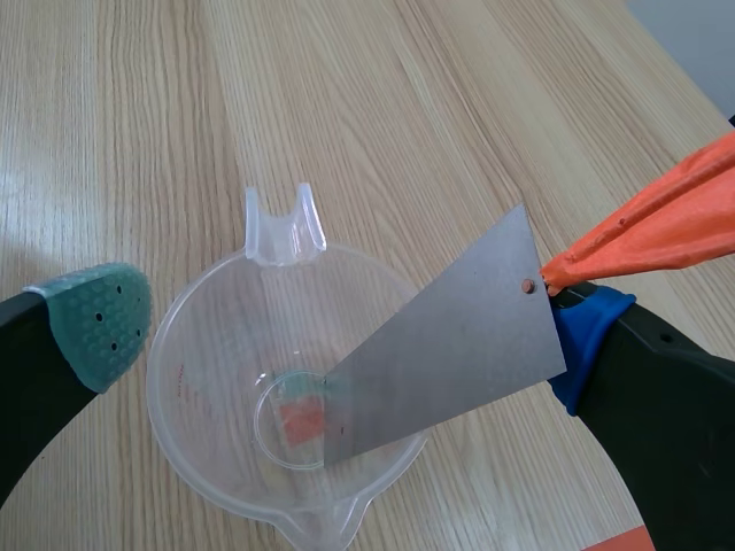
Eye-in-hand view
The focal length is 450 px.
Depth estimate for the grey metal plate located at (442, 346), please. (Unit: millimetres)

112mm

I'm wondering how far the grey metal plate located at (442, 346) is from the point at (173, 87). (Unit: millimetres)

300mm

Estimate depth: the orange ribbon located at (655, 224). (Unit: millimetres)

77mm

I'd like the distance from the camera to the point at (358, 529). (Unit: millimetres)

202mm

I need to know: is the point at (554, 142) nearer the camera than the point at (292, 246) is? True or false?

false

